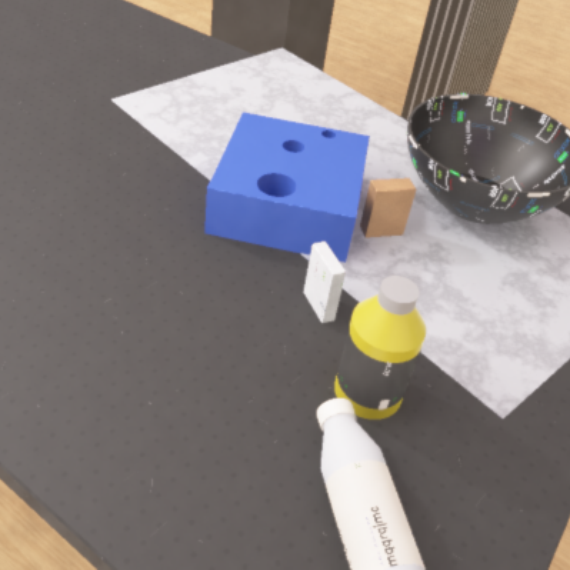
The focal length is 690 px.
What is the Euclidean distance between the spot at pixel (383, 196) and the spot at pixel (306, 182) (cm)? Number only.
8.5
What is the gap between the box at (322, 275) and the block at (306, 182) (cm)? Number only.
5.1
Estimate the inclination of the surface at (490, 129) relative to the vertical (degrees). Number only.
29
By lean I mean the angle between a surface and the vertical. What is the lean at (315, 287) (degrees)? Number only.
0
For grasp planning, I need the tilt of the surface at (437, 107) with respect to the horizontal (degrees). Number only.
77
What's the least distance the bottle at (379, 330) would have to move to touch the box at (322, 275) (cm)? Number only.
5.5
